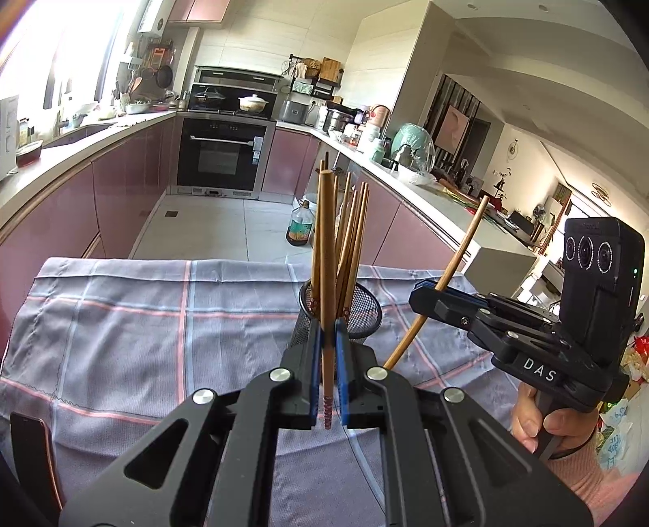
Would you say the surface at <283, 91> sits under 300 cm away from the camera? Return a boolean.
true
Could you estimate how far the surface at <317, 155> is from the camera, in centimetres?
196.9 cm
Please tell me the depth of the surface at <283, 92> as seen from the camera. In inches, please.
84.9 in
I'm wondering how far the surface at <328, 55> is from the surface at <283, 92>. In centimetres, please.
68.0 cm
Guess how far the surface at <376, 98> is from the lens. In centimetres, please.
167.6 cm
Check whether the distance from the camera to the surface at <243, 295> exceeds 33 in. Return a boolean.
false
